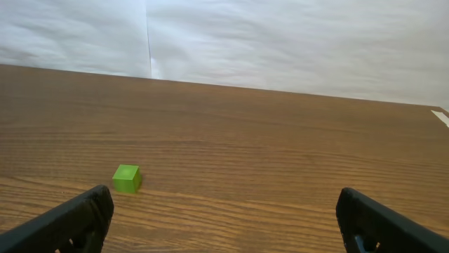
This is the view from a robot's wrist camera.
### check: width of the solid green cube < 0.56 inches? Answer yes or no.
no

